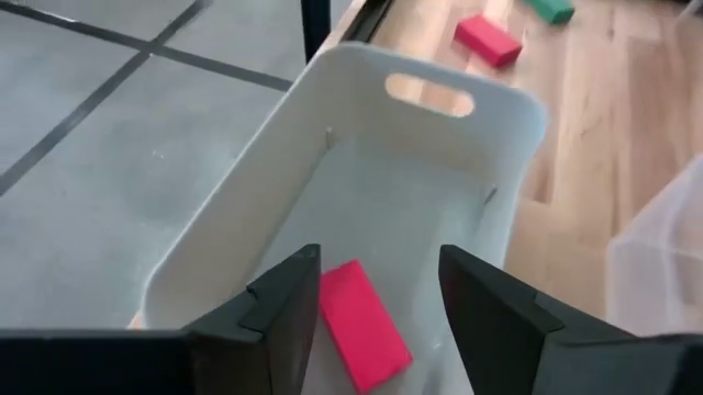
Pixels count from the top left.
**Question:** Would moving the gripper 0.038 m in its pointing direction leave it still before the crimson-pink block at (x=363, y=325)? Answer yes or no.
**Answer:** yes

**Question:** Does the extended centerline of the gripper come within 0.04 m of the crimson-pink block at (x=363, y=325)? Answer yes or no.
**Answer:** no

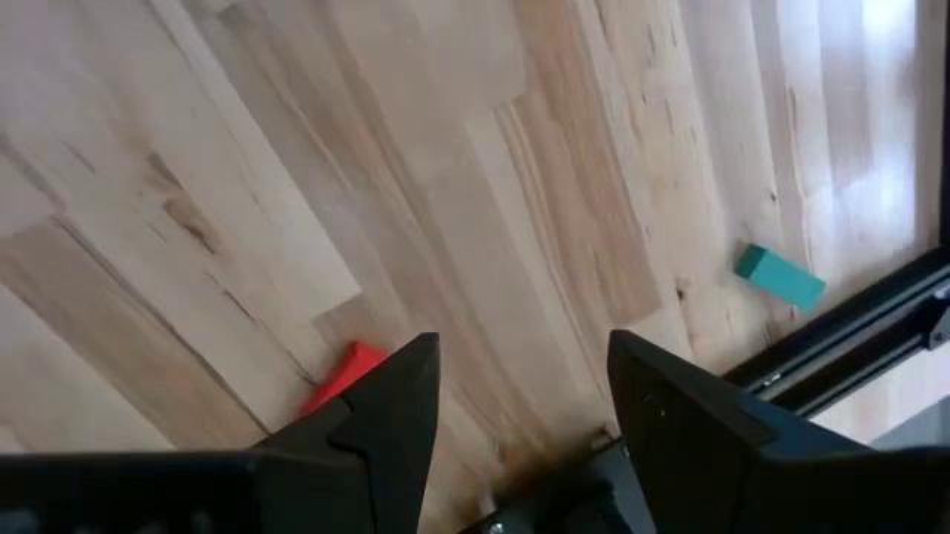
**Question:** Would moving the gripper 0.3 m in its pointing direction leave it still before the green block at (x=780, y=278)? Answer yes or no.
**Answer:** no

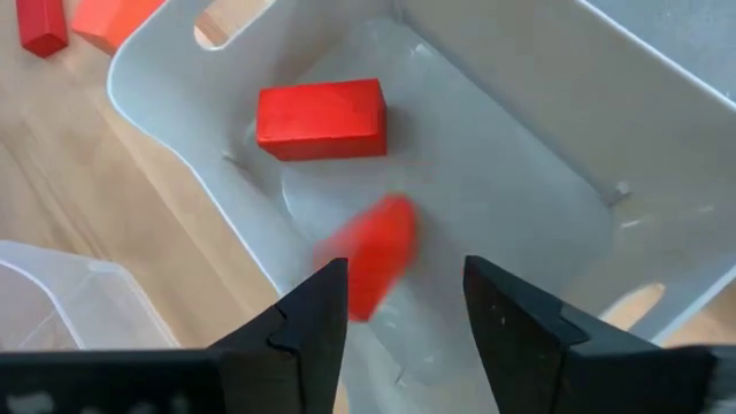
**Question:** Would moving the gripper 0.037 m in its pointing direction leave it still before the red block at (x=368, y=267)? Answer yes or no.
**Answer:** yes

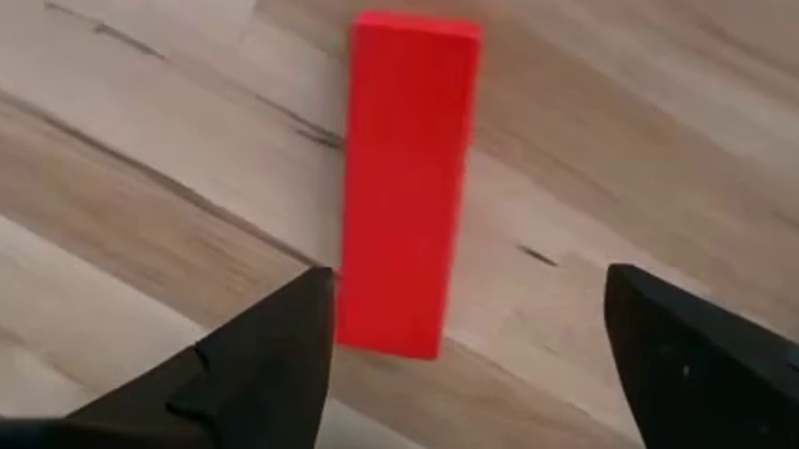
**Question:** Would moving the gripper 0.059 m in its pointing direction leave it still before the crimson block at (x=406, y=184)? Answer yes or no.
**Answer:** no

